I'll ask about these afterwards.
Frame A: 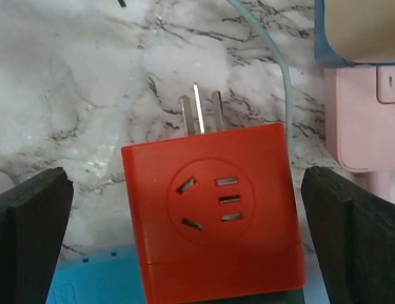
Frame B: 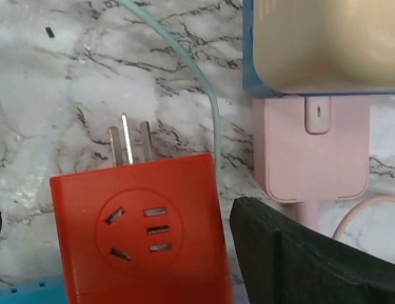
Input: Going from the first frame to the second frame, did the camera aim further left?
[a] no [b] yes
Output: [a] no
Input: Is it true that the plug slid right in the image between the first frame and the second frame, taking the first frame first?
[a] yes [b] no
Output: [b] no
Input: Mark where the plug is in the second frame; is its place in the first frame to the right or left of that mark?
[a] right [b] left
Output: [a] right
